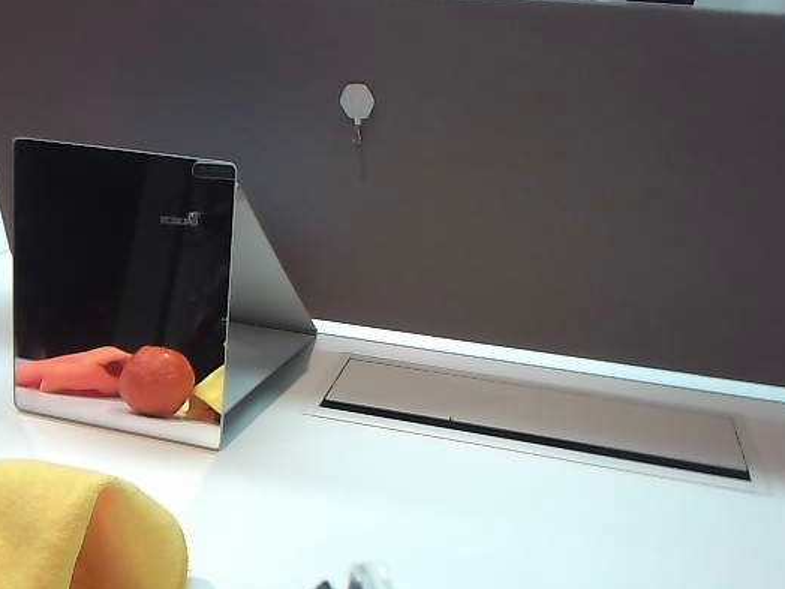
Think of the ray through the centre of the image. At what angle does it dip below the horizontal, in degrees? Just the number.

25

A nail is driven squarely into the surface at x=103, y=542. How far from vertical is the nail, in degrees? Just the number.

76

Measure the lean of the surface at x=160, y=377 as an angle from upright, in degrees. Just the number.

19

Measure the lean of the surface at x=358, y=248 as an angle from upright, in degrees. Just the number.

3

